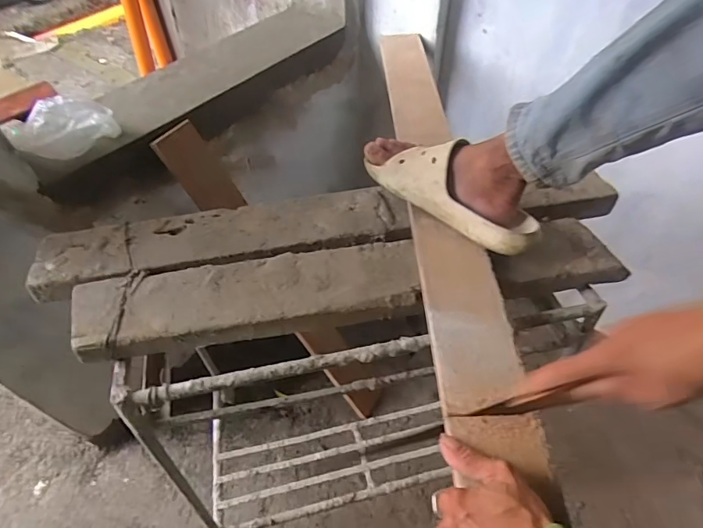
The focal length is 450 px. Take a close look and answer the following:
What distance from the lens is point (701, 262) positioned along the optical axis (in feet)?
3.205

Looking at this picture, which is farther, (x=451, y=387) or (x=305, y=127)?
(x=305, y=127)

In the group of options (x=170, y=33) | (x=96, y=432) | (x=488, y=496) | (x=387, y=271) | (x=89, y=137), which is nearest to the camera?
(x=488, y=496)

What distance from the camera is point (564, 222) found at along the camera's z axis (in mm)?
652

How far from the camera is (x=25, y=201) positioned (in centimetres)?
73.2

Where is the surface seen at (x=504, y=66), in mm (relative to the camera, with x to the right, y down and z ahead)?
(348, -447, 1030)

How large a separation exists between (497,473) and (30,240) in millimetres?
804

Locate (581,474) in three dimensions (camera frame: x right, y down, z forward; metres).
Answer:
(0.543, 0.497, 1.072)

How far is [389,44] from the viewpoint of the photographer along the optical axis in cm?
98.3

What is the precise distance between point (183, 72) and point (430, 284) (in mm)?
733

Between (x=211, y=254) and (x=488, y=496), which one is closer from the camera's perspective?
(x=488, y=496)

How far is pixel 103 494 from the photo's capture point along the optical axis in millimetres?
1098

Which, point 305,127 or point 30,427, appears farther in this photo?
point 30,427

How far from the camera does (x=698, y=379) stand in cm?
32.5

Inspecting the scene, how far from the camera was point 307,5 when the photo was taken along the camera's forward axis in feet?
3.700

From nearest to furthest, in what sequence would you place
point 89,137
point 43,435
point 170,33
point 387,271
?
1. point 387,271
2. point 89,137
3. point 43,435
4. point 170,33

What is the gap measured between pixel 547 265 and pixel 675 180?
564 mm

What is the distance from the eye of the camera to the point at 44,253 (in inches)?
24.46

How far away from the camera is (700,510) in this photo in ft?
3.332

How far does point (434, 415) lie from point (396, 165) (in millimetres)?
729

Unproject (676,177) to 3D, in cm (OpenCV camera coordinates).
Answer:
(66.5, -17.7, 93.0)

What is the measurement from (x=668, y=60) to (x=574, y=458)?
3.176 ft

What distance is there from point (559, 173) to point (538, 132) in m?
0.059
